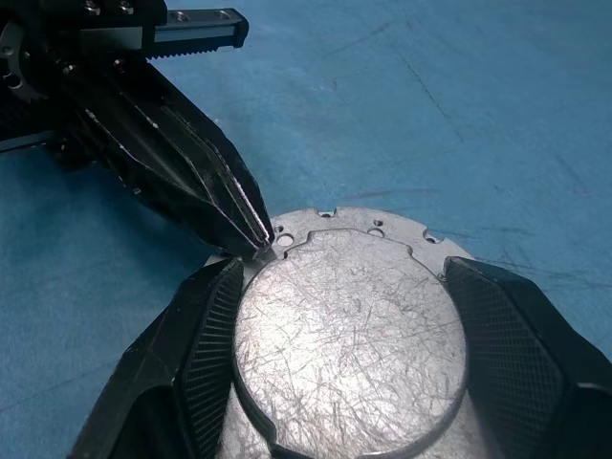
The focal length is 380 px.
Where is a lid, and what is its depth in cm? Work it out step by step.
Pixel: (349, 338)
Edge pixels: (234, 343), (464, 343)
Apparent size = 464 − 234 = 230 px
Physical size ≈ 5.3 cm
Distance from the camera = focal length × physical size / apparent size = 380 × 5.3 / 230 = 8.8 cm
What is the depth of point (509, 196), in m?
0.17
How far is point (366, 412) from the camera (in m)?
0.08
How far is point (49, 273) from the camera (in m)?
0.13
